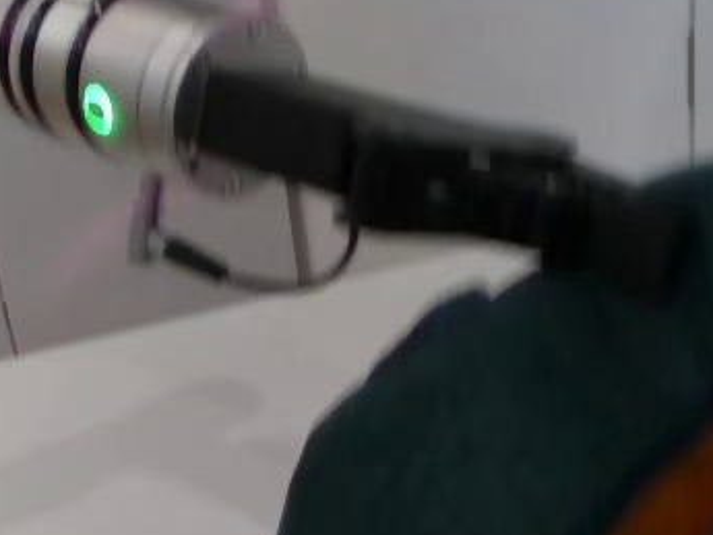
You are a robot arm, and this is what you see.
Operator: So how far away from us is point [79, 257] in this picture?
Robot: 144.6 cm.
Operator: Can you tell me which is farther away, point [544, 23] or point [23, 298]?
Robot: Point [23, 298].
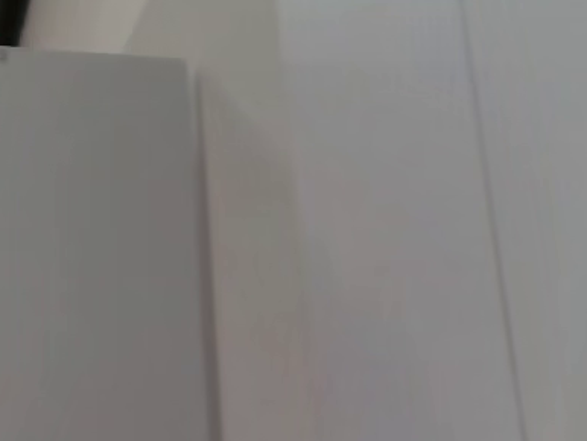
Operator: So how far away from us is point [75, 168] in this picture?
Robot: 153.6 cm.
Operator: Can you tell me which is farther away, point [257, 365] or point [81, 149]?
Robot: Point [81, 149].
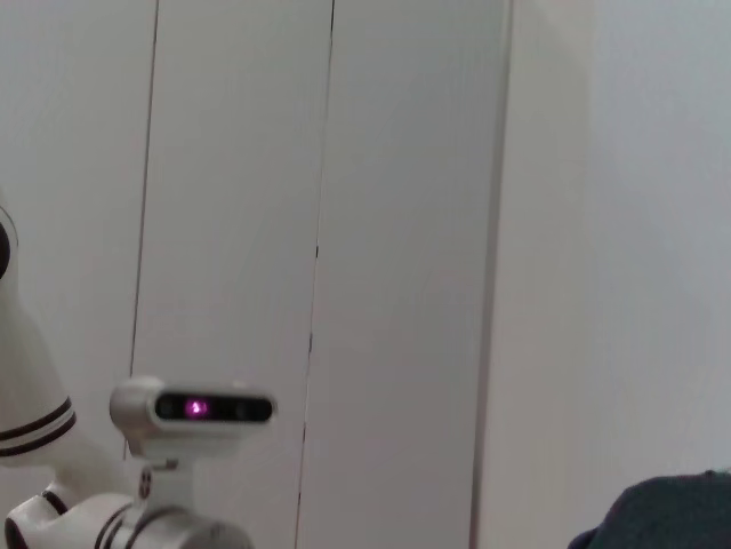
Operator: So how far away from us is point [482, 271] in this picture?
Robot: 143.8 cm.
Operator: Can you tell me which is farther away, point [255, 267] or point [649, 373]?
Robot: Point [255, 267].
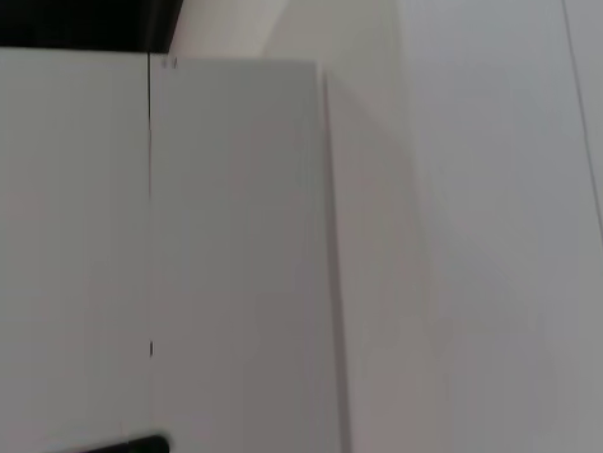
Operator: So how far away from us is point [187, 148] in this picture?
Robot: 159.6 cm.
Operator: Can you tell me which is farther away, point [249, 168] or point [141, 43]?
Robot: Point [141, 43].
